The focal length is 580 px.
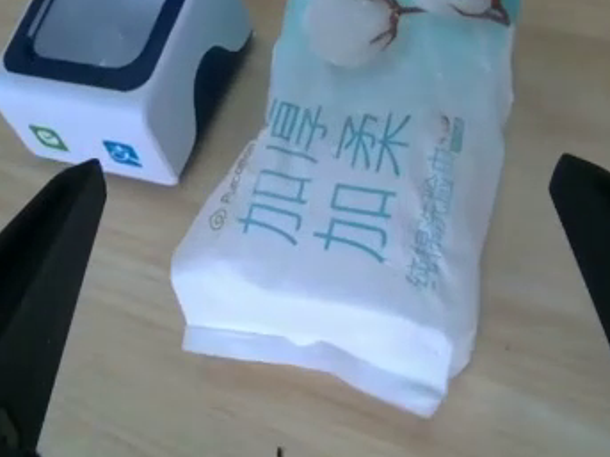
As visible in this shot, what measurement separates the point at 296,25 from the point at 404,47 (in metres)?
0.046

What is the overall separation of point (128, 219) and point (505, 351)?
0.600ft

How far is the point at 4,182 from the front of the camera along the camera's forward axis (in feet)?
1.016

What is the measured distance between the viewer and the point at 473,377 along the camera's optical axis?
0.690ft

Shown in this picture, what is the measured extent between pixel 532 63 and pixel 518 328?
12.7 cm

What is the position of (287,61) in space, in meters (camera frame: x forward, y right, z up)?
(0.230, -0.007, 0.067)

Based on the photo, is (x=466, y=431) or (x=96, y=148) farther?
(x=96, y=148)

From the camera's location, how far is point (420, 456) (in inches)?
7.99

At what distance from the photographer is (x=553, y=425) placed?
0.653 ft

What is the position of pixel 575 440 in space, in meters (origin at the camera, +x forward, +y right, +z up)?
(0.196, 0.089, -0.069)

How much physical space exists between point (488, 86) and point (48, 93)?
19.3cm

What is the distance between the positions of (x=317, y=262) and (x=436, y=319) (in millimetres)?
43

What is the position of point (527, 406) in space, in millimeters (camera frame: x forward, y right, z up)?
(203, 75, -60)

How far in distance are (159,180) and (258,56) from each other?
91mm

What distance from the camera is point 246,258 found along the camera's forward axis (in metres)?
0.205

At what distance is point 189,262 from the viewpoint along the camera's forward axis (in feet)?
0.694

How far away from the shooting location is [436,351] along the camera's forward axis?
196mm

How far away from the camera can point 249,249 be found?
206 millimetres

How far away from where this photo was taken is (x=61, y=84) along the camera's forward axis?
0.262 meters

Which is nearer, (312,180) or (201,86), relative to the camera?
(312,180)
